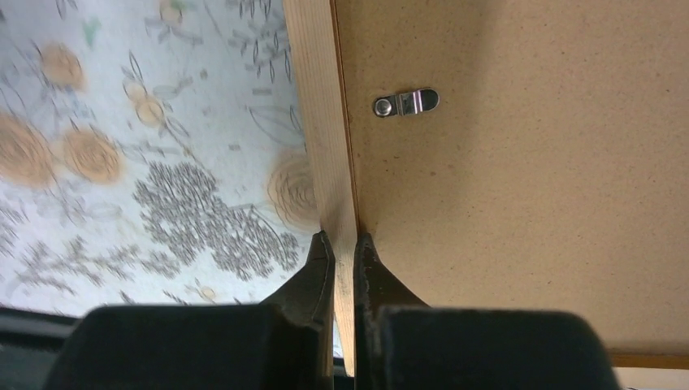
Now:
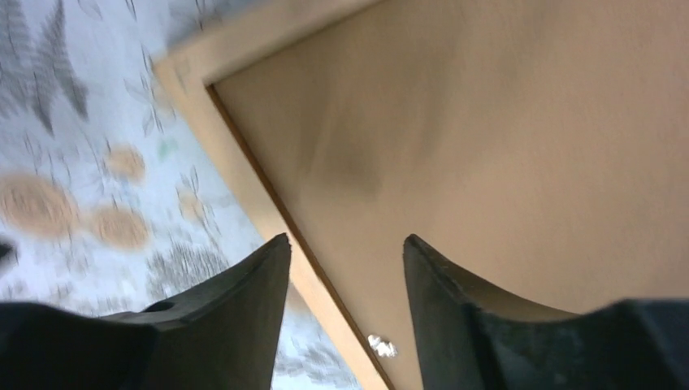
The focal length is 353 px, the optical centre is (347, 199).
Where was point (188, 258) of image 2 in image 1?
[167, 177]
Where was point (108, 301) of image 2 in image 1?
[116, 249]
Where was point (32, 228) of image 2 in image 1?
[20, 175]
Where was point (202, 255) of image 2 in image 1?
[180, 169]
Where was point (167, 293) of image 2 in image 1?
[165, 229]
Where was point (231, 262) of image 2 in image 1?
[211, 171]
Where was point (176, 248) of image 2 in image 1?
[152, 166]
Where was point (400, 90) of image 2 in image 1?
out of view
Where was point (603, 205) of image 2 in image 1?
out of view
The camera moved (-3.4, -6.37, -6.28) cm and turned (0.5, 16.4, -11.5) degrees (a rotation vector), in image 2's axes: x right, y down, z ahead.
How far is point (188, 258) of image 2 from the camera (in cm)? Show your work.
Same point in image 1: (167, 177)
Lens distortion: small
Without the rotation = (167, 177) rotated by (-0.5, -16.4, 11.5) degrees = (25, 121)
Shift in x = 25 - 188 = -163 px
Pixels from centre = 25 - 347 = -322 px
Depth = (focal length · move right - pixels from centre · move ahead) / shift = (353 · (-3.4) - (-322) · (-6.28)) / (-163) = (-1200.2 - 2022.16) / (-163) = -3222.36 / (-163) = 19.8 cm
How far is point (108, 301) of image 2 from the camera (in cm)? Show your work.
Same point in image 1: (116, 249)
Lens distortion: small
Without the rotation = (116, 249) rotated by (-0.5, -16.4, 11.5) degrees = (-76, 194)
Shift in x = -76 - 108 = -184 px
Pixels from centre = -76 - 347 = -423 px
Depth = (focal length · move right - pixels from centre · move ahead) / shift = (353 · (-3.4) - (-423) · (-6.28)) / (-184) = (-1200.2 - 2656.44) / (-184) = -3856.64 / (-184) = 21.0 cm
